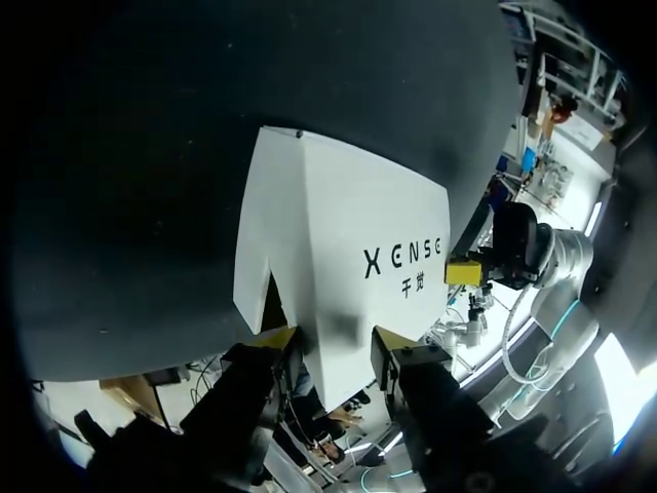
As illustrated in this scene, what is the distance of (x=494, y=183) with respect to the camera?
3.043 meters

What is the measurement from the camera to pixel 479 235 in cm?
101.6

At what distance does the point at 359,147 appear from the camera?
15.7cm

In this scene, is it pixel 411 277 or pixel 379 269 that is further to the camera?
pixel 411 277

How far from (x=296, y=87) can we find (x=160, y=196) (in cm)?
9.7

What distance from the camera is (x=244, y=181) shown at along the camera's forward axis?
0.378ft

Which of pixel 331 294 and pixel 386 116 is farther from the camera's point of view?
pixel 386 116

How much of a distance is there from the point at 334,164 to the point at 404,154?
0.137m

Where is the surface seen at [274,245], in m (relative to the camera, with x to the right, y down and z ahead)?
(-0.032, -0.004, 0.107)

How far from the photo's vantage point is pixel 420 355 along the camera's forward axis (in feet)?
0.257

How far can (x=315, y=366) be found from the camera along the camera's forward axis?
0.107 meters

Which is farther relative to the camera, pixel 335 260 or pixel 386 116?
pixel 386 116

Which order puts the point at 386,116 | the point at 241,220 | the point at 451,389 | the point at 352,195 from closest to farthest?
the point at 451,389, the point at 352,195, the point at 241,220, the point at 386,116

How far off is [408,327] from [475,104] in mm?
341

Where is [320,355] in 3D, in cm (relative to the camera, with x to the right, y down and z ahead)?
(-0.9, 5.3, 10.3)

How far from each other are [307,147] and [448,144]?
0.247 meters

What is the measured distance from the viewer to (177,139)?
7.3 cm

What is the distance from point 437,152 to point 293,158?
22.6 centimetres

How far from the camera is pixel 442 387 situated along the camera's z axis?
61 mm

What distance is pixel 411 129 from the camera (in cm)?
18.0

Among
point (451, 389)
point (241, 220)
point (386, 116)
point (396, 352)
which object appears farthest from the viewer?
point (386, 116)

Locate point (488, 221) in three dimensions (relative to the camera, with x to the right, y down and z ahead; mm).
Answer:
(835, -181, 984)

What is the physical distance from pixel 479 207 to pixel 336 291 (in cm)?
112.4
